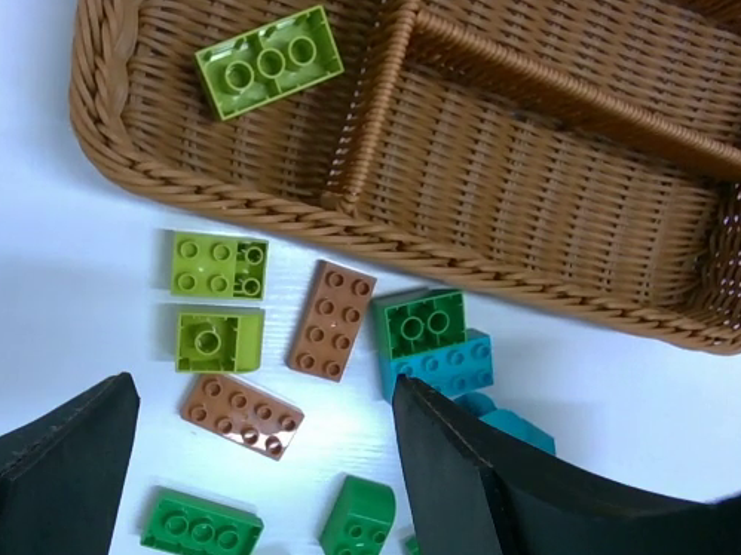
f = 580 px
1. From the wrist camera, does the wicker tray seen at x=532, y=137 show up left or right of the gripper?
right
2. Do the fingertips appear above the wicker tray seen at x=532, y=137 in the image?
no
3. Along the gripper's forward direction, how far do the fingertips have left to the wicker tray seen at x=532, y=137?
0.21 meters
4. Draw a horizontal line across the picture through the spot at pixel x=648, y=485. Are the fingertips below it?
no
